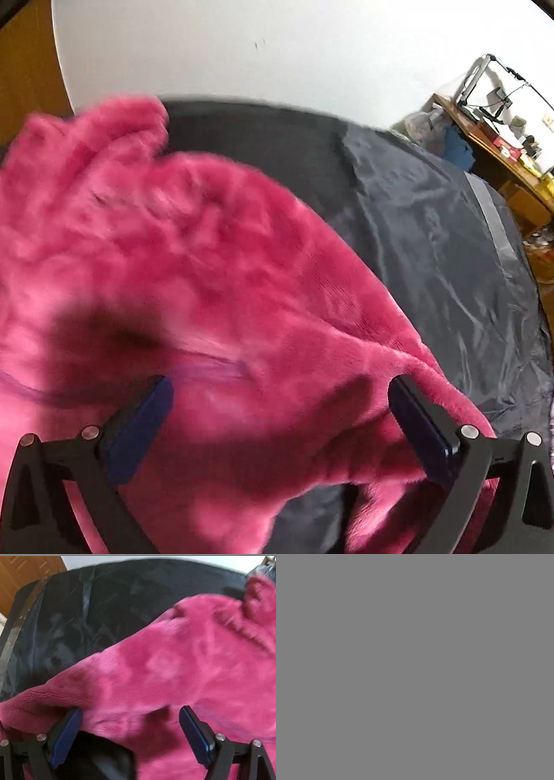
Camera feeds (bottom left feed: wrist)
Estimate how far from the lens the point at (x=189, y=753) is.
approx. 11.1 cm
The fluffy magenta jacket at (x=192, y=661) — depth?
approx. 13.6 cm
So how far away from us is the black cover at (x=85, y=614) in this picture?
approx. 19.4 cm
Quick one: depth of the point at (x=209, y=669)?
approx. 14.0 cm
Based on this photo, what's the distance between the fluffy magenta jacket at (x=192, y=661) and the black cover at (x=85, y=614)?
approx. 16.1 cm
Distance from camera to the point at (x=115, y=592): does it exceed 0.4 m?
no
